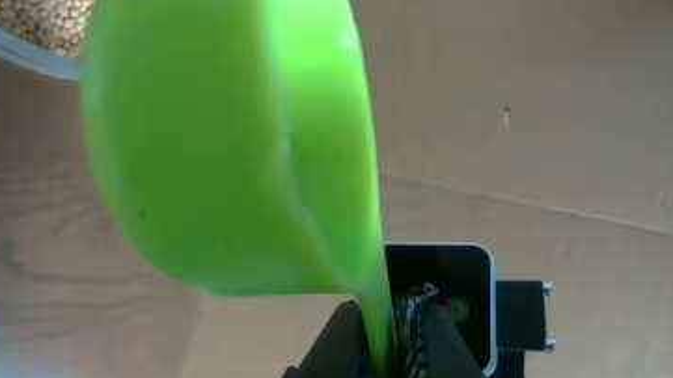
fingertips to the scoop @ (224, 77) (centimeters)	5.0
